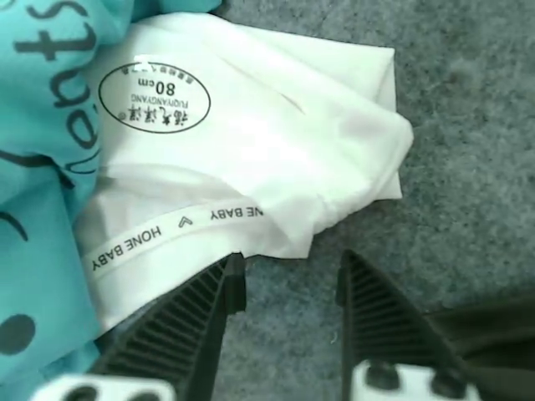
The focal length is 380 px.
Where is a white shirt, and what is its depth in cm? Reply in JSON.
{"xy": [251, 159], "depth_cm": 12.1}
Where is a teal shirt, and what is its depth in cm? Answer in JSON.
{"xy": [33, 209], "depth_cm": 11.5}
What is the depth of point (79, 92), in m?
0.097
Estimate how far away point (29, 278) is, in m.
0.114
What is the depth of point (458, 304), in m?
0.155
